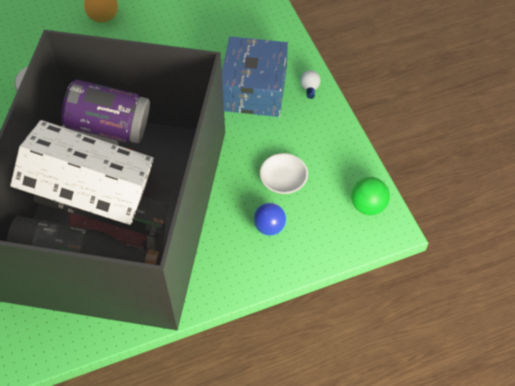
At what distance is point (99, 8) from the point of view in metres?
1.541

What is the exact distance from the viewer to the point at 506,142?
93.34 inches

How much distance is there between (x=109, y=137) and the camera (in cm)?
123.7

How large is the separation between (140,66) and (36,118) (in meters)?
0.195

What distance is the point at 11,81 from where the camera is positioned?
1507 mm

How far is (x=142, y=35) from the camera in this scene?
1.570m

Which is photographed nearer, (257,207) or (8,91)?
(257,207)

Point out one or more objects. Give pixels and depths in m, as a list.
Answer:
- ball [269, 219]: 1.280 m

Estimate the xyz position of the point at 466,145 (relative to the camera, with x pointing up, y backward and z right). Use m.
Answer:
(0.145, -2.365, 0.642)

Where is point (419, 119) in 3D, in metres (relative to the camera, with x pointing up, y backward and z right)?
(0.232, -2.419, 0.510)

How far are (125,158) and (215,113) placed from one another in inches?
8.11

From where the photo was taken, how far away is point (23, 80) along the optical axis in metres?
1.224

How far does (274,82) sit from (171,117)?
200 millimetres

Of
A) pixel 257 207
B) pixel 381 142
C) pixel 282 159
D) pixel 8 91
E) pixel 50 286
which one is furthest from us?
pixel 381 142

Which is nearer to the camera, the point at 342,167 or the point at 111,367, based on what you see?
the point at 342,167

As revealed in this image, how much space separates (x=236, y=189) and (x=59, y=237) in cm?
33.7

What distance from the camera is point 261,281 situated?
127.8 cm

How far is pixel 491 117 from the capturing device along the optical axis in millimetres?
2424
